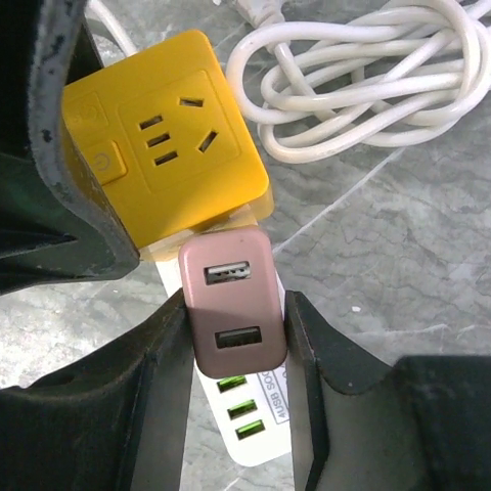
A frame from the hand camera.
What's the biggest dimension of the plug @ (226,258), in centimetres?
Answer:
4 cm
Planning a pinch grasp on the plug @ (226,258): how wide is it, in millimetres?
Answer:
25 mm
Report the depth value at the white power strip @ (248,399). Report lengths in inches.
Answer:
8 in
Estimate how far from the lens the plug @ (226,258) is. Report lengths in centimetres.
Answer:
12 cm
